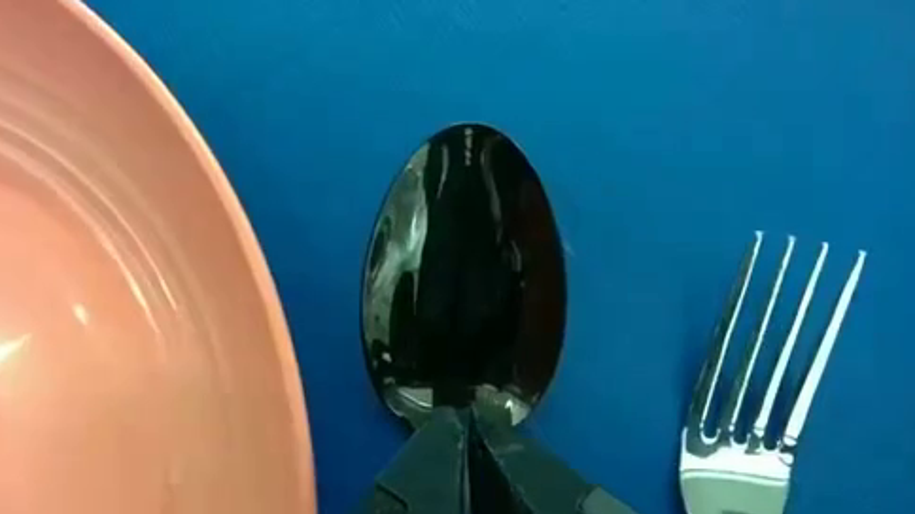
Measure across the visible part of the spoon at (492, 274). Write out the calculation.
Actual size ≈ 4.3 cm
Endpoints: (363, 274), (564, 274)
Size in pixels = 564 - 363 = 201 px
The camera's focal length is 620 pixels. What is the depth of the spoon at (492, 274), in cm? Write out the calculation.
Depth = focal length × actual size / size in pixels = 620 × 4.3 / 201 = 13.3 cm
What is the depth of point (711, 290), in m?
0.144
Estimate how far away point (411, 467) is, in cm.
7.9
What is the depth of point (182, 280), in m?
0.127
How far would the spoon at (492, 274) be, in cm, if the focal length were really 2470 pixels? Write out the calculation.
Depth = focal length × actual size / size in pixels = 2470 × 4.3 / 201 = 52.8 cm
